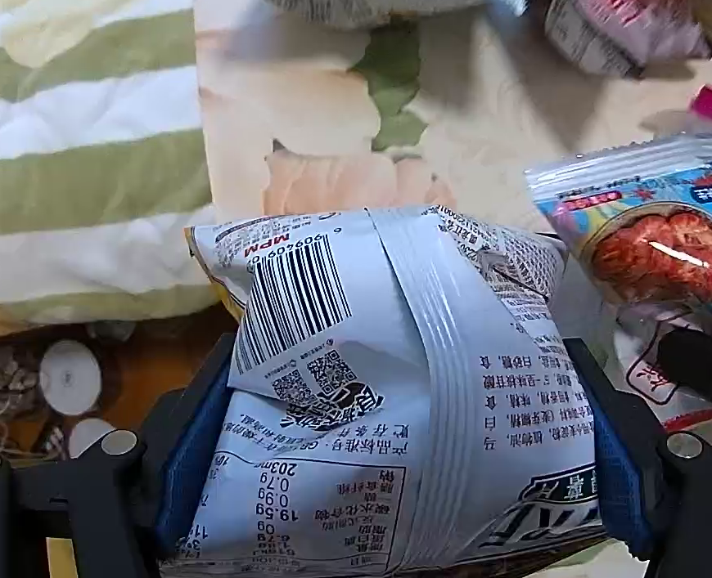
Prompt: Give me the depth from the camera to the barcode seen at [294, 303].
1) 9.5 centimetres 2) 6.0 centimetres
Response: 1

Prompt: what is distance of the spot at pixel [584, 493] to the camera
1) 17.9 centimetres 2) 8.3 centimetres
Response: 2

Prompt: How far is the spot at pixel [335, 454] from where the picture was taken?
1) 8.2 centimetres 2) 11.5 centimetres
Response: 1

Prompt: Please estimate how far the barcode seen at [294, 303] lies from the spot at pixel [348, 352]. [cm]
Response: 1.5 centimetres

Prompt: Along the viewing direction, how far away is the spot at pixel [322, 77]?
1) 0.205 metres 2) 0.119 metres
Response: 1

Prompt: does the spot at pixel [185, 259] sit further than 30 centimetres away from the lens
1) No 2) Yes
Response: 2

